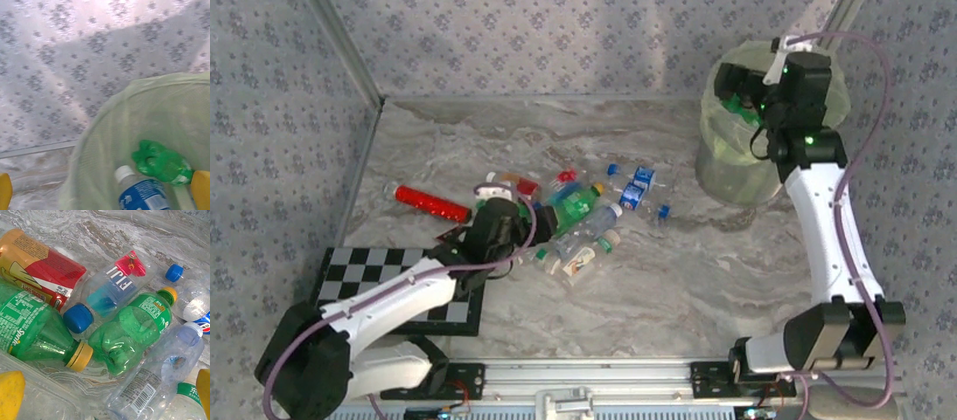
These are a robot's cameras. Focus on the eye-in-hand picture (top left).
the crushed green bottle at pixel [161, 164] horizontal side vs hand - right
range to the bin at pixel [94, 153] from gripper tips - 5.4 inches
